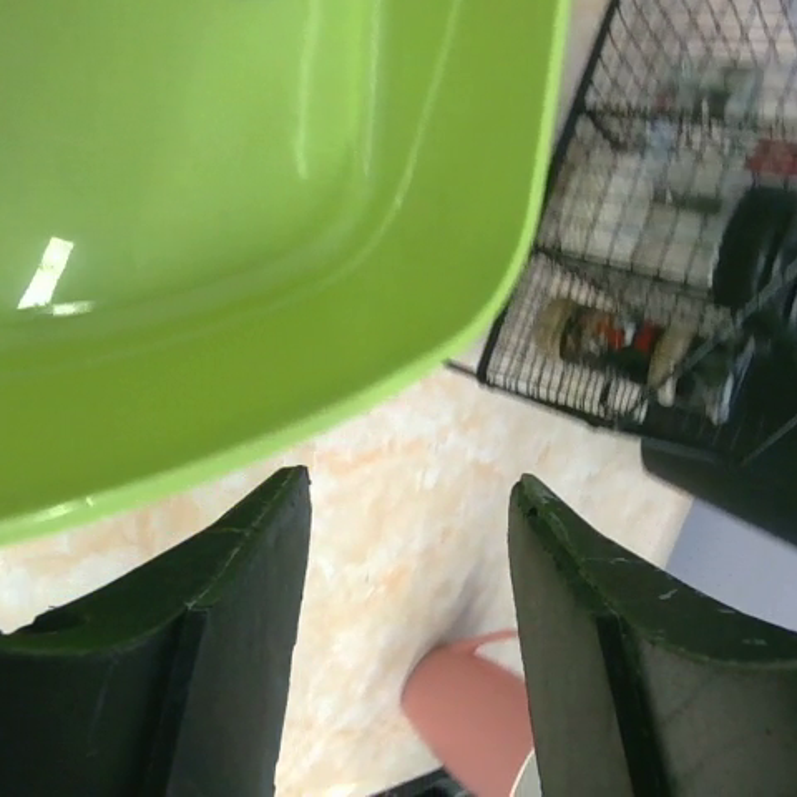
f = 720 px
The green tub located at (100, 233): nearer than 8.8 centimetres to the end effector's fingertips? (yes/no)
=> No.
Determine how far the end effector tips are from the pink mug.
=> 37.7 centimetres.
